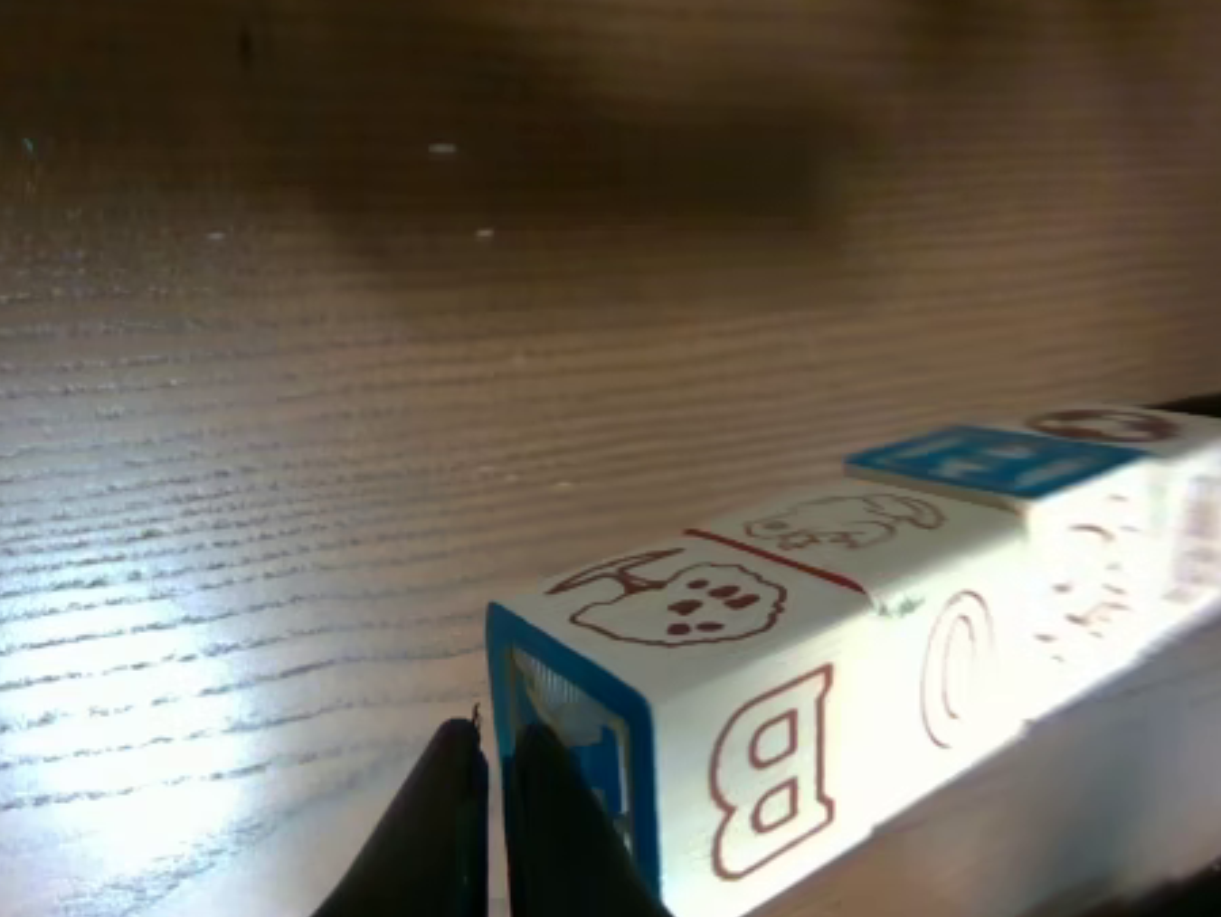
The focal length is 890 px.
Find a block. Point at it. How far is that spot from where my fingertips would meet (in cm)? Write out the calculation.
Where the fingertips would meet: pixel (492, 767), depth: about 9.5 cm
Block: pixel (761, 668), depth: about 8.8 cm
Ahead = object depth - fingertip depth = 8.8 - 9.5 = -0.7 cm
Right of the fingertips: about 2.7 cm
Down from the fingertips: about -1.2 cm
Straight-line distance = sqrt(ahead^2 + right^2 + down^2) = sqrt((-0.7)^2 + 2.7^2 + (-1.2)^2) = 3.0 cm
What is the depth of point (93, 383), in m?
0.15
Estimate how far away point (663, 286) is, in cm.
19.3
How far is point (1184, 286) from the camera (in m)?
0.28
